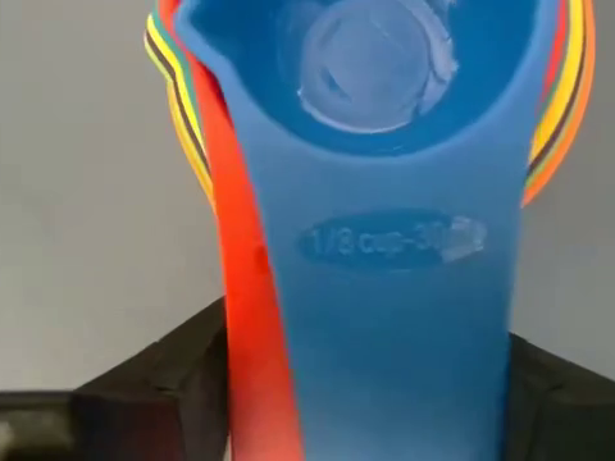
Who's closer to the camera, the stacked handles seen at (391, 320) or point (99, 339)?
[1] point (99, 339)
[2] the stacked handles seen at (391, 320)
[2] the stacked handles seen at (391, 320)
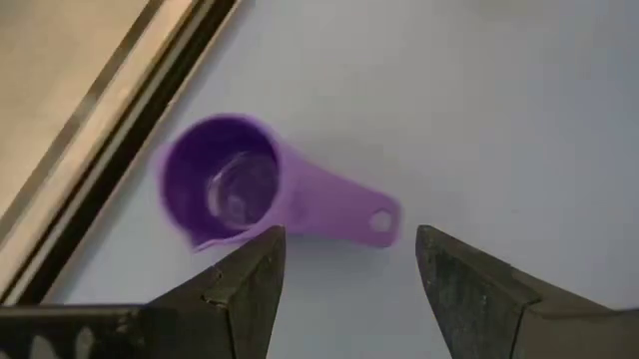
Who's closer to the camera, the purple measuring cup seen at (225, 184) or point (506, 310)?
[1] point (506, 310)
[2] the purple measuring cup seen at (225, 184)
[1] point (506, 310)
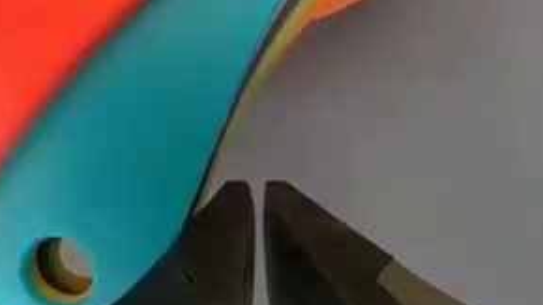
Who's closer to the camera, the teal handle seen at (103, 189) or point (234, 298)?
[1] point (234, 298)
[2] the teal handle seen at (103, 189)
[1] point (234, 298)
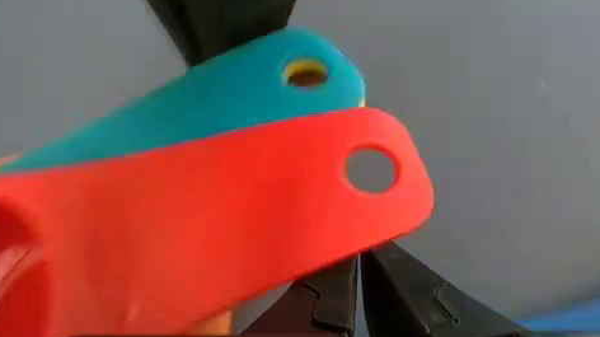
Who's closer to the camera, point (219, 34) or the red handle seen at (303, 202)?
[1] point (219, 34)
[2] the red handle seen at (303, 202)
[2] the red handle seen at (303, 202)
